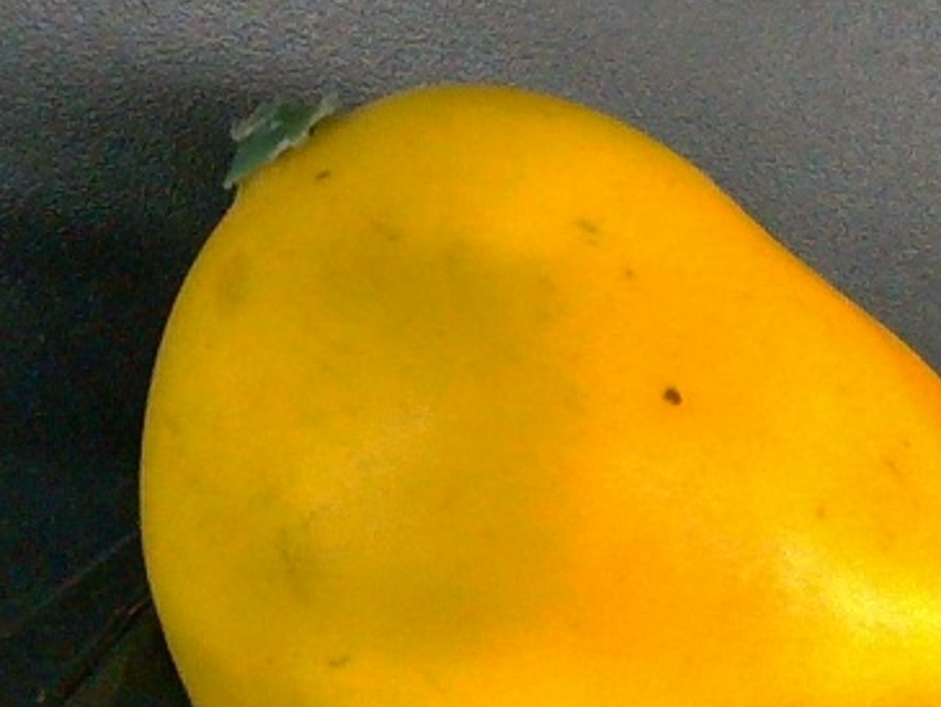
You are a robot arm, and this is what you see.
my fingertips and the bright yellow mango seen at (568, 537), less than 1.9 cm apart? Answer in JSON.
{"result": false}
